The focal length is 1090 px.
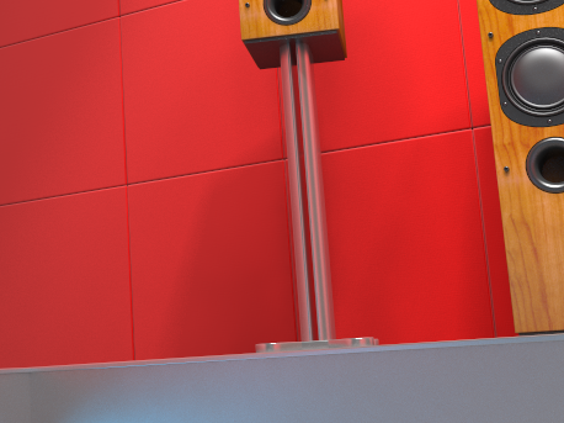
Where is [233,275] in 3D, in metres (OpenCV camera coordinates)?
(-0.13, 0.17, 2.88)

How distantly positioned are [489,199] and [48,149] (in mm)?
1339

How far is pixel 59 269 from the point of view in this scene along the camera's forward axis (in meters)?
3.15

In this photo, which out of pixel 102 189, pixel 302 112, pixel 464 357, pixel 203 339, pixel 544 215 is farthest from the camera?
pixel 102 189

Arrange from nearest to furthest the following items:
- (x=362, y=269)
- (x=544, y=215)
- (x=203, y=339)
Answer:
(x=544, y=215) → (x=362, y=269) → (x=203, y=339)

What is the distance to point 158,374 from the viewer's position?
2.03m

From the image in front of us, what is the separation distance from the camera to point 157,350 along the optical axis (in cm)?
297

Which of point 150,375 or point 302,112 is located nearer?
point 150,375

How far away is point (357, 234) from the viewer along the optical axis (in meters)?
2.73

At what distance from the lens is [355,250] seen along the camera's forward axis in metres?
2.73

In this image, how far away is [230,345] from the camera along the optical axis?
9.41 ft

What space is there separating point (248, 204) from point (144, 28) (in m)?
0.62

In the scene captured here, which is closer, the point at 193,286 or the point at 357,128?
the point at 357,128

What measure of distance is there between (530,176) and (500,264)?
61 centimetres

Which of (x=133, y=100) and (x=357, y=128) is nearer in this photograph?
(x=357, y=128)

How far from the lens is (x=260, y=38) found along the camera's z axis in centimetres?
225

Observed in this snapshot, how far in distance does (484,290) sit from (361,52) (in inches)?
26.2

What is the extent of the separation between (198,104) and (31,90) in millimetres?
611

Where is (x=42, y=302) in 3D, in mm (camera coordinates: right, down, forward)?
(-698, 266, 3167)

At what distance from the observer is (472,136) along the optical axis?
8.60 feet

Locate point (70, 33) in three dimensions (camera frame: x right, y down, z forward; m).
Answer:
(-0.63, -0.53, 3.21)

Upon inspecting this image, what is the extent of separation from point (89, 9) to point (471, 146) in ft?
4.10

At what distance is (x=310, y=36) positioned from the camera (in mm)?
2241
